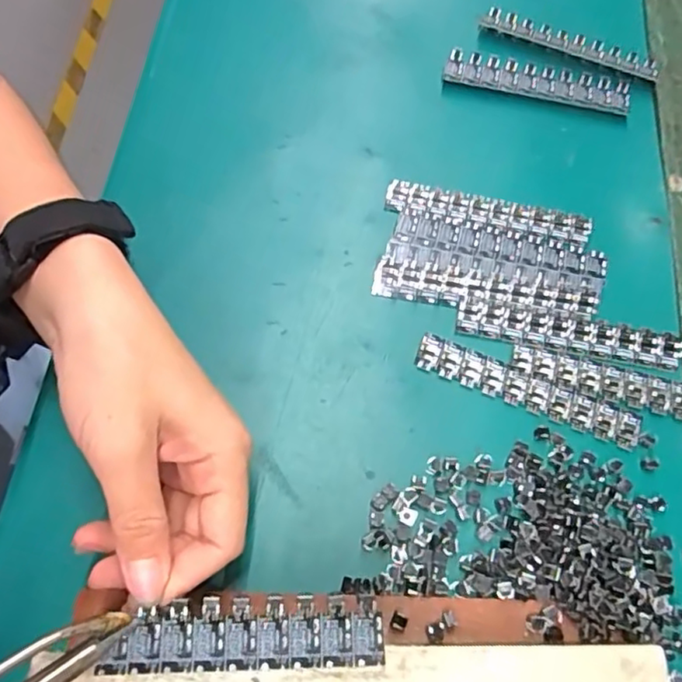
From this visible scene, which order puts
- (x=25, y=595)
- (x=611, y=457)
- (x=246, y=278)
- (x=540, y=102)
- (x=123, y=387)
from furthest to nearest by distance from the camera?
(x=540, y=102) → (x=246, y=278) → (x=611, y=457) → (x=25, y=595) → (x=123, y=387)

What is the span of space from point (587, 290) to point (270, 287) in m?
0.159

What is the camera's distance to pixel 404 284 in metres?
0.314

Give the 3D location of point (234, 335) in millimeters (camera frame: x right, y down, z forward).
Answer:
(-52, -2, 305)

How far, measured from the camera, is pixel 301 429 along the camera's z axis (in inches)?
11.34

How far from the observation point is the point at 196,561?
22.6 cm

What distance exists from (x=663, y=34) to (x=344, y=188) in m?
0.235

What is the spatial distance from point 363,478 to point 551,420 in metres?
0.092

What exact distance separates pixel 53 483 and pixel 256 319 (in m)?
0.116

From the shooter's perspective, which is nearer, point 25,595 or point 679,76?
point 25,595

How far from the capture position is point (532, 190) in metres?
0.339

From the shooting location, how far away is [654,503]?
27.6 centimetres

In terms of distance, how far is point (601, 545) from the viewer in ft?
0.863

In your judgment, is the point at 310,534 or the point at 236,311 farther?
the point at 236,311

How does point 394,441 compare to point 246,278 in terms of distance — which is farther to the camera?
point 246,278

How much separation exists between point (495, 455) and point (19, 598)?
0.210 meters

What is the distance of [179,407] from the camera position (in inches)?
8.77

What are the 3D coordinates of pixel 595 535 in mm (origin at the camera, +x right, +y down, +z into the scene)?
(108, 83, 264)

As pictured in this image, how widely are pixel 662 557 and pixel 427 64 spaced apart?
0.966 ft

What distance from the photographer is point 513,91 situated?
369 millimetres

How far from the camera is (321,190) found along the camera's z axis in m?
0.339

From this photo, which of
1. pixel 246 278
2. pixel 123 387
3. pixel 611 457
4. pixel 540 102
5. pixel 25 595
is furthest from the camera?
pixel 540 102

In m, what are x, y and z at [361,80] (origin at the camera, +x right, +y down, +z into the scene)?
(0.012, -0.158, 0.377)
